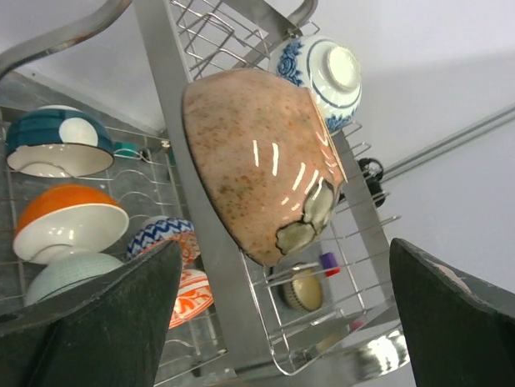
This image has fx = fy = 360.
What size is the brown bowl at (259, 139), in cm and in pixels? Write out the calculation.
Physical span: about 10.9 cm
Edge pixels: (228, 70), (303, 247)
Span in pixels = sqrt((303 - 228)^2 + (247 - 70)^2) = 192 px
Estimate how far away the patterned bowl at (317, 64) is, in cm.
37.9
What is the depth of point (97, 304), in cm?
8.4
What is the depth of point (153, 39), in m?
0.248
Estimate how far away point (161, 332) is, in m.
0.124
